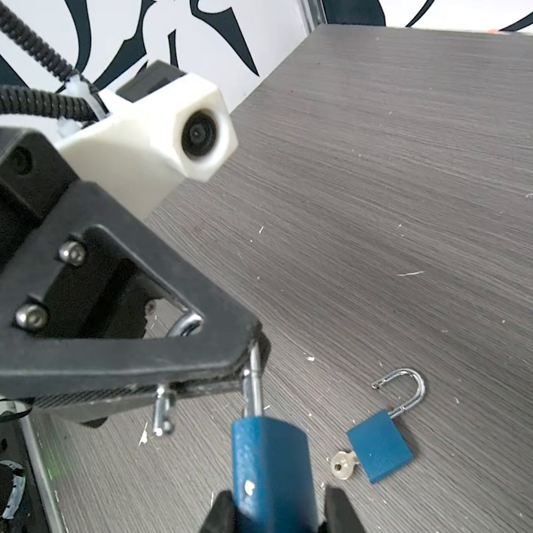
In 'from the camera, the held blue padlock at (269, 459) is on the ___ of the loose blue padlock at (379, 446)', which option is incorrect, left or right?
right
Which way would a fan aimed from the loose blue padlock at (379, 446) at the held blue padlock at (269, 459) push the air, left or right as seen by the camera?
left
Suppose the loose blue padlock at (379, 446) and the held blue padlock at (269, 459) traded spots. Would the loose blue padlock at (379, 446) then be farther from the camera than the held blue padlock at (269, 459)?
no
